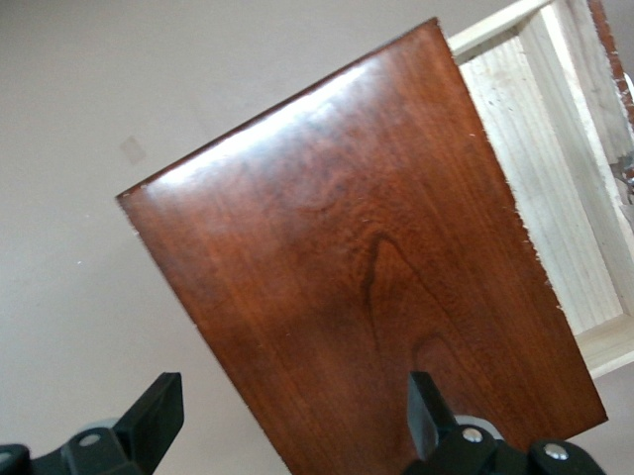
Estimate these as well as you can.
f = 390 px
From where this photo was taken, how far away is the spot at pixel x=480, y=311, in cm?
29.0 centimetres.
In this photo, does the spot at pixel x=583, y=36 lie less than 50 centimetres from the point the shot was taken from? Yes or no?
Yes.
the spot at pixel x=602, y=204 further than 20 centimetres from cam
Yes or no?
Yes.
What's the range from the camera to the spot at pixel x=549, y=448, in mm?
98 millimetres.
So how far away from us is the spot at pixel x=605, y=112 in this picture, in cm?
29.4 centimetres.
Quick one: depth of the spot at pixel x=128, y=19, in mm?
443 millimetres.
